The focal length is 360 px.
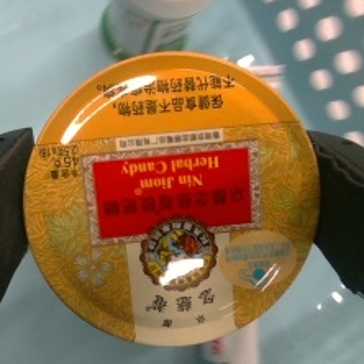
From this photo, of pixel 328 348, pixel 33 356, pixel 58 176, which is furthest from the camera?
pixel 328 348

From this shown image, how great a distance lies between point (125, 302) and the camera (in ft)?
0.256

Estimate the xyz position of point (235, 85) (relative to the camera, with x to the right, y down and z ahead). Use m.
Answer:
(0.011, -0.021, 0.078)

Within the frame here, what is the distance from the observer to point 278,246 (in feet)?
0.280

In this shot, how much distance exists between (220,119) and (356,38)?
3.53 inches

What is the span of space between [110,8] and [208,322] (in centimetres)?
12.3

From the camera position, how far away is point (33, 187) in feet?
0.235

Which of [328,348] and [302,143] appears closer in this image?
[302,143]

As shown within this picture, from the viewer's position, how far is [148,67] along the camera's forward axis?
0.074m

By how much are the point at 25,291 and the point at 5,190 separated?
8.4 centimetres

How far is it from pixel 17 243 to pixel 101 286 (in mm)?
22

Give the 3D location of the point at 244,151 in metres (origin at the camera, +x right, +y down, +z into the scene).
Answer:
(0.013, -0.007, 0.080)

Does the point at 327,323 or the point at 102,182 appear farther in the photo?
the point at 327,323

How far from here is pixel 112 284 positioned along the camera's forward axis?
0.077 metres

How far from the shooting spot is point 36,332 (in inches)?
5.46

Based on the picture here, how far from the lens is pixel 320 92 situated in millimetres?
162

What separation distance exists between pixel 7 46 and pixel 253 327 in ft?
0.518

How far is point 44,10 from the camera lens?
6.19 inches

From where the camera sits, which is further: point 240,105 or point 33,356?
point 33,356

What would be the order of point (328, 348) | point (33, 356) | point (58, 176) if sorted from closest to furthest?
point (58, 176) → point (33, 356) → point (328, 348)

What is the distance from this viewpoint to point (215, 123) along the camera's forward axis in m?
0.077

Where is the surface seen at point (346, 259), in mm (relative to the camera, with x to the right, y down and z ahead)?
(36, 17, 82)

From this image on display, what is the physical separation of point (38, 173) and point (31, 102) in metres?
0.093
